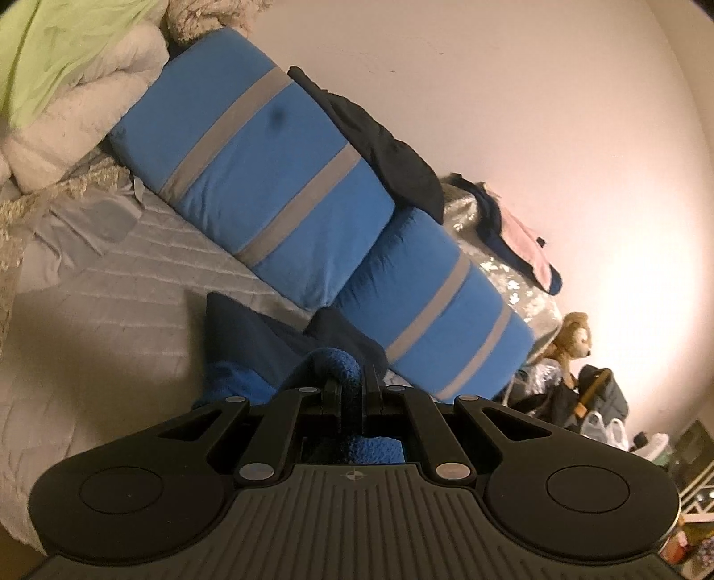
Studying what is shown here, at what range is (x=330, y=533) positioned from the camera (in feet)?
0.145

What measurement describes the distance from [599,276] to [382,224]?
1.027 m

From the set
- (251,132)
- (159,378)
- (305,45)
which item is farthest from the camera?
(305,45)

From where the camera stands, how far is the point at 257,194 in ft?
1.689

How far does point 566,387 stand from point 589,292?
1.678 ft

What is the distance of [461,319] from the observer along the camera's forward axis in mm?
716

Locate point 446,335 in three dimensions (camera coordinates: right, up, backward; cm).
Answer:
(19.8, -9.0, -71.5)

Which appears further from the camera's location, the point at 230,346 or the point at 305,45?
the point at 305,45

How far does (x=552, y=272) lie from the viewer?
85.6cm

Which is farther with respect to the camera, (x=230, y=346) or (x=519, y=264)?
(x=519, y=264)

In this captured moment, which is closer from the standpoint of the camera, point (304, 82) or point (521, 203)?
point (304, 82)

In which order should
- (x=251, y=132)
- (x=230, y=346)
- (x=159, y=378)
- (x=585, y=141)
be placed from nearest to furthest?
(x=159, y=378) < (x=230, y=346) < (x=251, y=132) < (x=585, y=141)

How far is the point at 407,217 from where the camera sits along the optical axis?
2.147 feet

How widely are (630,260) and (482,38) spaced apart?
1.081 meters

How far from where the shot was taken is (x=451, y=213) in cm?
75.6

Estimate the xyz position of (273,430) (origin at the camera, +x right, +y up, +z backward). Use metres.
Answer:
(-0.020, -0.033, -0.073)

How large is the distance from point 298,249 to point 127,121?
38.3 cm

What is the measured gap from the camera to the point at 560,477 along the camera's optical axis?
5.1 centimetres

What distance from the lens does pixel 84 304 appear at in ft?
0.871

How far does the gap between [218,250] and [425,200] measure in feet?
1.415

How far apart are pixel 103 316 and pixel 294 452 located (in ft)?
1.111

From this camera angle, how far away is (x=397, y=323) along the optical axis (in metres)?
0.683

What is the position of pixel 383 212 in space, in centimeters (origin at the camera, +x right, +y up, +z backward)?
(5.3, 16.8, -64.9)
